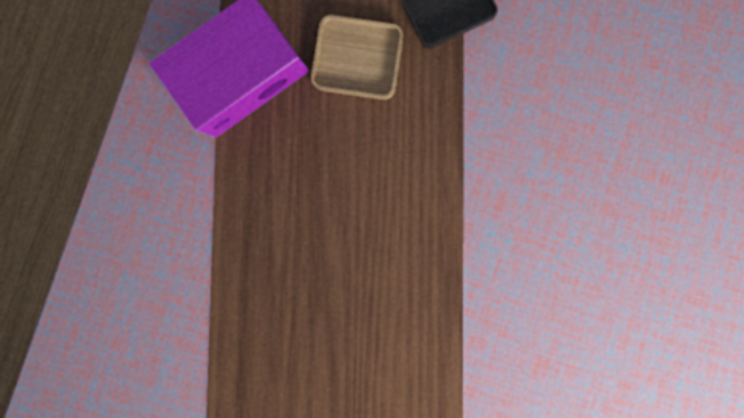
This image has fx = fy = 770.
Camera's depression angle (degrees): 86 degrees
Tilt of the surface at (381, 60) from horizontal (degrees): 0 degrees
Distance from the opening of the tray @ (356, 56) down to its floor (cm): 0.8 cm
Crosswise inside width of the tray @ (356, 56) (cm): 5.9 cm
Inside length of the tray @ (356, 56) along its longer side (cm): 6.6 cm
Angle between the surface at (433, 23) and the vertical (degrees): 90 degrees
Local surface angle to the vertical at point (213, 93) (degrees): 90 degrees
